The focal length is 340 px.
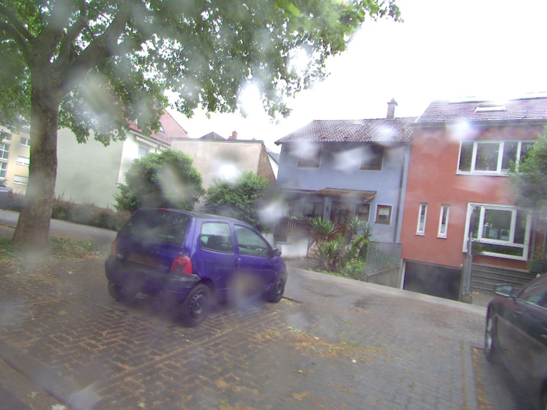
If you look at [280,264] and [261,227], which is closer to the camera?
[280,264]

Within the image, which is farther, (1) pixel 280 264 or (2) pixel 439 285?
(2) pixel 439 285

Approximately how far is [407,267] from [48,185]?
14673 millimetres

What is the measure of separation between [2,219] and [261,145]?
13.6 m

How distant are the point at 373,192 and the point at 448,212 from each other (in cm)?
335

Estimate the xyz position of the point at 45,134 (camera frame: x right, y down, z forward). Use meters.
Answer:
(-5.13, -1.54, 7.46)

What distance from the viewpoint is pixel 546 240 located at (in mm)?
11585

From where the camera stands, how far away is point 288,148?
19509mm

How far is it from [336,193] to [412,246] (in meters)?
4.17

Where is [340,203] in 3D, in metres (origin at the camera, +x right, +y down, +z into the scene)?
(3.49, -0.05, 17.80)

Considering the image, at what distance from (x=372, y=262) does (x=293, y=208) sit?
380 inches

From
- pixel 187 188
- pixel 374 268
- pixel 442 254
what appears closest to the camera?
pixel 374 268

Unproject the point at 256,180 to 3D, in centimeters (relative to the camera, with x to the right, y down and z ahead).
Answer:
(-92, -128, 1811)

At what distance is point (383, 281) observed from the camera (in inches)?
476

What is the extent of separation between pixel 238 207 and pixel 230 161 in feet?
17.8

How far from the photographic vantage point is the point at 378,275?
11.3 metres

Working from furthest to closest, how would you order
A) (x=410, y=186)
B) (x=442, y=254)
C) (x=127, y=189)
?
(x=127, y=189), (x=410, y=186), (x=442, y=254)

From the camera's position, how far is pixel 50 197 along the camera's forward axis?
25.3 ft

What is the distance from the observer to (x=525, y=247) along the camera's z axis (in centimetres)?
1365

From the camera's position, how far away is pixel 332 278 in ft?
32.4

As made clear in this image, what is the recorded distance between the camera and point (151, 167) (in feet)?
55.8

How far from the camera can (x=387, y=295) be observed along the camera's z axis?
331 inches

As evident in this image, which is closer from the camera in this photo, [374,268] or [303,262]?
[374,268]
